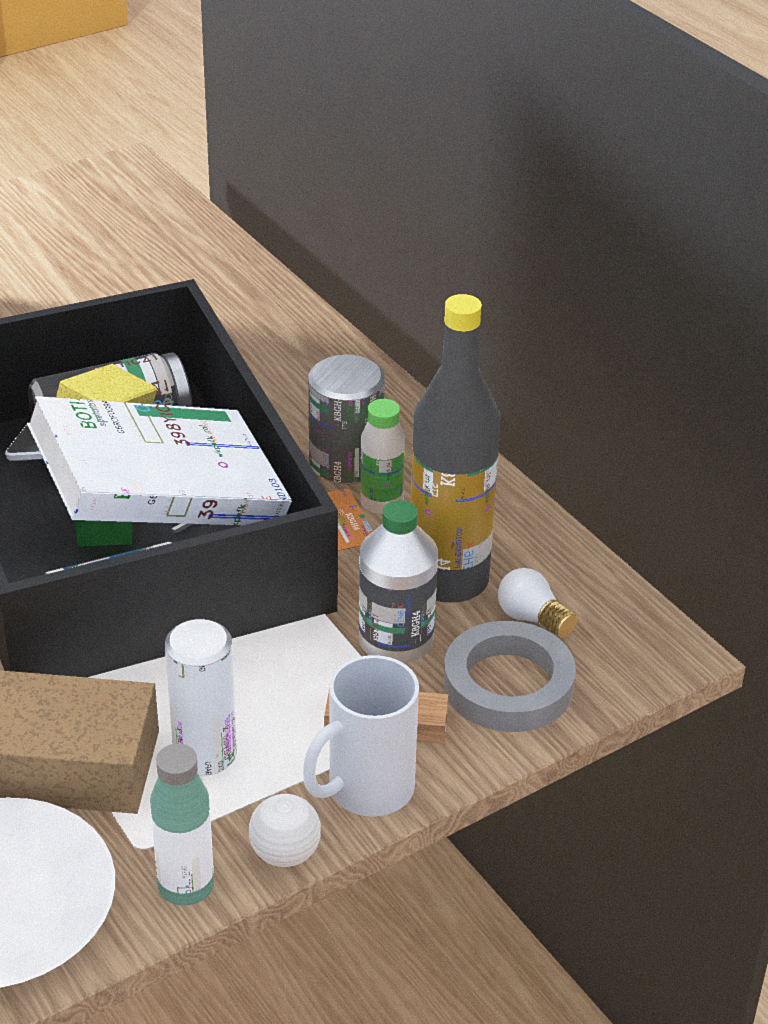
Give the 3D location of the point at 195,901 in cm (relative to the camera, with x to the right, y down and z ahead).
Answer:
(-14.6, 30.1, 145.4)

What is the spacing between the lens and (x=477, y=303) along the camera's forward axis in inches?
61.74

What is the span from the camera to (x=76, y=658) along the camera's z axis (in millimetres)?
1625

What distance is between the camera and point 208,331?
1875 mm

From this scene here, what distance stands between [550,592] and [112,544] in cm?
41.8

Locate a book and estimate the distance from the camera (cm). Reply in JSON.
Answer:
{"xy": [155, 463], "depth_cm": 163.5}

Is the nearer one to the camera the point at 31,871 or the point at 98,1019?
the point at 31,871

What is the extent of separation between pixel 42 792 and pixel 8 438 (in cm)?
50.1

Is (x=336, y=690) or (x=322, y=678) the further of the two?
(x=322, y=678)

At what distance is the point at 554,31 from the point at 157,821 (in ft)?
2.722

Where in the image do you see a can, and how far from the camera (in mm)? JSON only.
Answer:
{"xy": [202, 692], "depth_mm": 1490}

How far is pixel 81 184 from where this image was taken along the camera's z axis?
230.5cm

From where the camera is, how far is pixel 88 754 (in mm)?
1493

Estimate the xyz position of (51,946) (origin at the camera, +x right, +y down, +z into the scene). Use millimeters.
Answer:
(-249, 326, 1411)

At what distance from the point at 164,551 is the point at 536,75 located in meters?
0.596

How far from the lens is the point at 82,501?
156.7 centimetres

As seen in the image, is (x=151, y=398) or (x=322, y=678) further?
(x=151, y=398)

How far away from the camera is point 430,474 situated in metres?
1.643

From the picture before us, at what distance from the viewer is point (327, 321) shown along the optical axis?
208.3 cm
